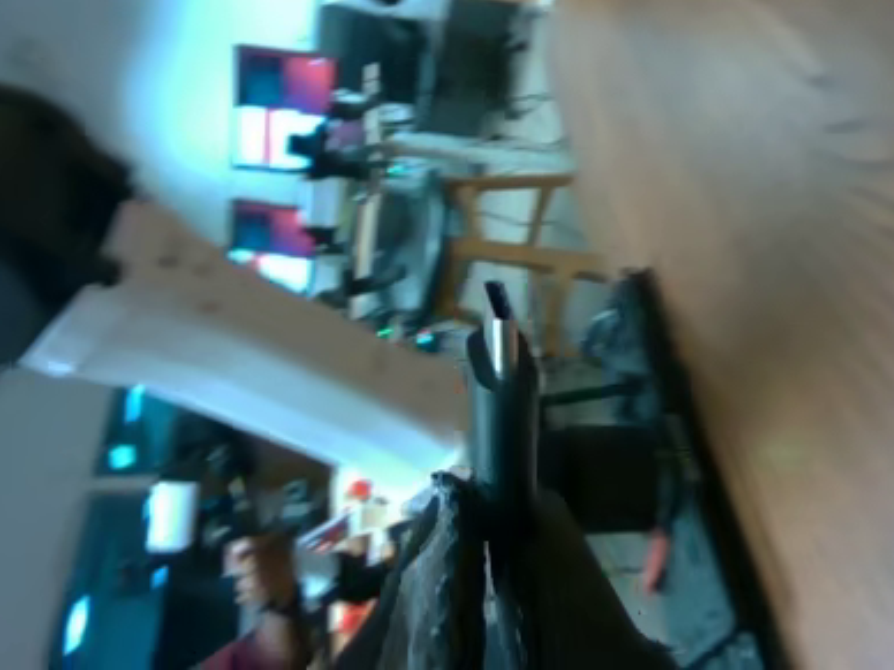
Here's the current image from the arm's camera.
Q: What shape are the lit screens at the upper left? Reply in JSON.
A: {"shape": "rectangular"}
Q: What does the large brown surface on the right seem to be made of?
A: Wood, or wood-look laminate
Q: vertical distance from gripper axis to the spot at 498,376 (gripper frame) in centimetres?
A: Up: 2.0 cm.
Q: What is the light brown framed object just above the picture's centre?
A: It looks like a chair with a wooden frame, seen sideways.
